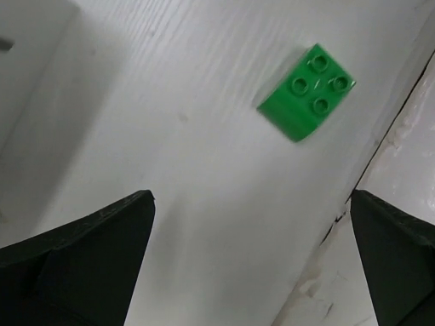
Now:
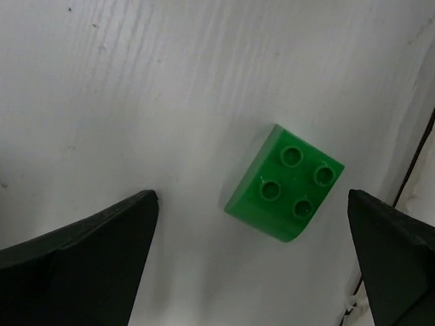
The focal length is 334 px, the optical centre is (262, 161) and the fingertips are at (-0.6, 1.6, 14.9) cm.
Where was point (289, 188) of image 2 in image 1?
[313, 87]
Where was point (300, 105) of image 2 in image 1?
[330, 35]
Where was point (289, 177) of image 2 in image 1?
[315, 78]
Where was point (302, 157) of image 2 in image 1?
[327, 65]
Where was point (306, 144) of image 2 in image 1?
[331, 57]
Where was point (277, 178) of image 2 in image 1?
[306, 77]
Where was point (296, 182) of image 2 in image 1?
[320, 84]
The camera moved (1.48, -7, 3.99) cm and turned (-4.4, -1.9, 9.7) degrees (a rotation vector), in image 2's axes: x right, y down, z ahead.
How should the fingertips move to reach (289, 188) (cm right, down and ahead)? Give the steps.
In image 1: (313, 87)
Lens distortion: small
Corrected for the turn = (313, 87) rotated by (4.4, 1.9, -9.7) degrees = (310, 50)
Disparity in y = 50 - 188 = -138 px
Pixels from centre = 50 - 161 = -111 px
Depth = (focal length * move down - pixels from centre * move ahead) / disparity = (334 * (-7) - (-111) * 3.99) / (-138) = (-2338 - (-442.89)) / (-138) = -1895.11 / (-138) = 13.7 cm
Right of the camera = (x - centre x) * depth / focal length = (289 - 262) * 13.7 / 334 = 1.1 cm
Down from the camera = (y - centre y) * depth / focal length = (188 - 161) * 13.7 / 334 = 1.1 cm
From the fingertips = (right, down, depth) - fingertips = (1.1, 1.1, 13.7) - (-0.6, 1.6, 14.9) = (1.7, -0.5, -1.2) cm
If I closed now, would that point be between the fingertips? maybe
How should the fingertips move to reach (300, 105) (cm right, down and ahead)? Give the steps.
In image 1: (330, 35)
Lens distortion: small
Corrected for the turn = (330, 35) rotated by (4.4, 1.9, -9.7) degrees = (319, -7)
Disparity in y = -7 - 105 = -112 px
Pixels from centre = -7 - 161 = -168 px
Depth = (focal length * move down - pixels from centre * move ahead) / disparity = (334 * (-7) - (-168) * 3.99) / (-112) = (-2338 - (-670.32)) / (-112) = -1667.68 / (-112) = 14.9 cm
Right of the camera = (x - centre x) * depth / focal length = (300 - 262) * 14.9 / 334 = 1.7 cm
Down from the camera = (y - centre y) * depth / focal length = (105 - 161) * 14.9 / 334 = -2.5 cm
From the fingertips = (right, down, depth) - fingertips = (1.7, -2.5, 14.9) - (-0.6, 1.6, 14.9) = (2.3, -4.1, 0.0) cm
If I closed now, would that point be between the fingertips? no
